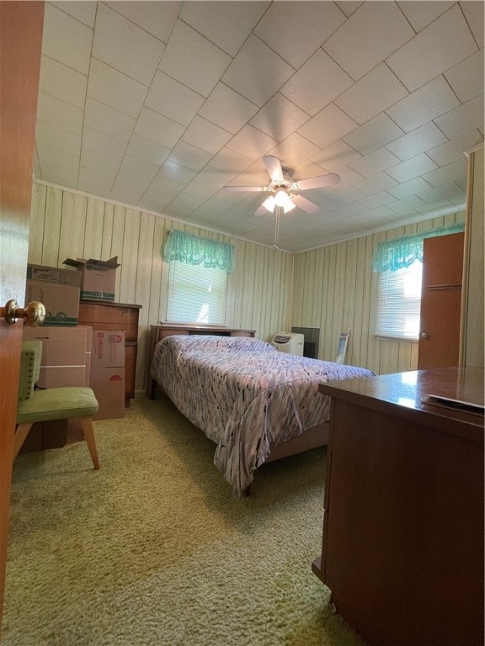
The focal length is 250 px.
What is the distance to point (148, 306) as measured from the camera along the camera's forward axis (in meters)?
3.40

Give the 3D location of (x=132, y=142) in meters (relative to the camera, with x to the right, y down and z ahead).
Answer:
(-0.89, -1.47, 2.07)

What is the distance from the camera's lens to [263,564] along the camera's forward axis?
1035mm

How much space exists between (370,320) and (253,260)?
202 centimetres

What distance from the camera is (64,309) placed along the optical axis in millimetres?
2270

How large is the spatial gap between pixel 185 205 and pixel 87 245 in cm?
125

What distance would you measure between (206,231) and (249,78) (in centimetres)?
238

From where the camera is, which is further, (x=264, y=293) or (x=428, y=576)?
(x=264, y=293)

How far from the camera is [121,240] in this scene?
10.5 feet

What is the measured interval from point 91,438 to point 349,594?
1.50 metres

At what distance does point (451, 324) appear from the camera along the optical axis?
226 centimetres

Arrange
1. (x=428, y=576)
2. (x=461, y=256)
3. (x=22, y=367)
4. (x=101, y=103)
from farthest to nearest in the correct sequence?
(x=461, y=256)
(x=101, y=103)
(x=22, y=367)
(x=428, y=576)

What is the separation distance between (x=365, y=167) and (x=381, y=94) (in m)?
0.73

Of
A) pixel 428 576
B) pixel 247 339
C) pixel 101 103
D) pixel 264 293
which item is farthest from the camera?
pixel 264 293

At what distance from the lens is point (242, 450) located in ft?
4.52

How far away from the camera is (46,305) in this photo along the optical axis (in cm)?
219

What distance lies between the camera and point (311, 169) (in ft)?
7.55

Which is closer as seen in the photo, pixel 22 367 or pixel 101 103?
pixel 22 367

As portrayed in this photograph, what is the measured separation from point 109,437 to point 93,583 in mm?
1220

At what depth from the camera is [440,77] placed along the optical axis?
56.3 inches

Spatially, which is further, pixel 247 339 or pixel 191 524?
pixel 247 339

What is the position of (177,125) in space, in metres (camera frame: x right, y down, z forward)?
(-0.48, -1.45, 1.87)

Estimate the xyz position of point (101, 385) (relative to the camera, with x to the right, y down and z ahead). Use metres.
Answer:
(-1.33, 0.59, 2.40)
